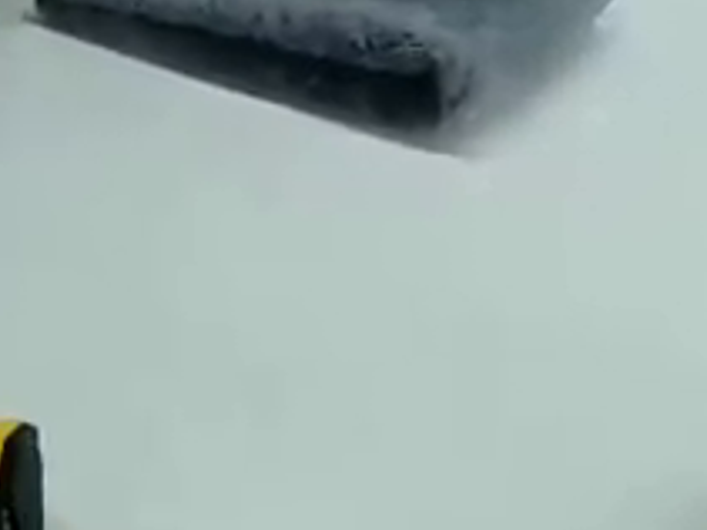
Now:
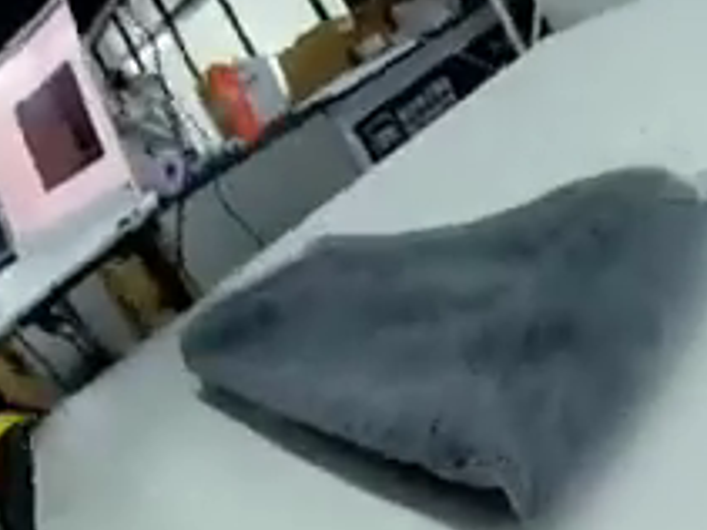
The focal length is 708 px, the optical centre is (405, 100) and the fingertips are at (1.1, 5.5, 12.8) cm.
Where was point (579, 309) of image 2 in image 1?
out of view
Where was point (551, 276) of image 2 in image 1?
out of view
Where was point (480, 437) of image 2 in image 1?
[416, 28]
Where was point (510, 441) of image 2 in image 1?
[450, 34]
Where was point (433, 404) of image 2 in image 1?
[355, 10]
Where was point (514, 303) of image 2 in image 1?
out of view
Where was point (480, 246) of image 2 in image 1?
out of view
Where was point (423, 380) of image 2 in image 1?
[339, 0]
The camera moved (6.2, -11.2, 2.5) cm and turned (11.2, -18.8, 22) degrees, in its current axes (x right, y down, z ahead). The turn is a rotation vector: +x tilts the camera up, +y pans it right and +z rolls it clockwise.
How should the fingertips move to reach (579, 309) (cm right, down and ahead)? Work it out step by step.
In image 1: out of view, so can't triangulate
Estimated depth: about 26.9 cm
Right of the camera: about 7.0 cm
Down from the camera: about 8.4 cm
Offset = (right, down, depth) - fingertips = (7.0, 8.4, 26.9) - (1.1, 5.5, 12.8) = (5.9, 2.9, 14.1) cm
If I closed now, would that point be between the fingertips? no
